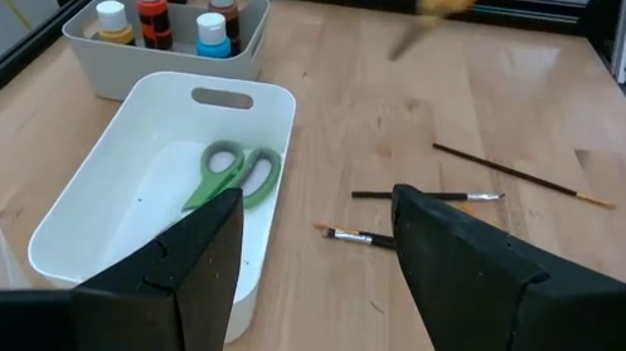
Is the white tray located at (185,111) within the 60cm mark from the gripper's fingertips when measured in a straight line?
yes

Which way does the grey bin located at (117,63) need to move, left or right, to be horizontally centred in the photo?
right

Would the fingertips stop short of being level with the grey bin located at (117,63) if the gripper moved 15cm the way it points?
yes

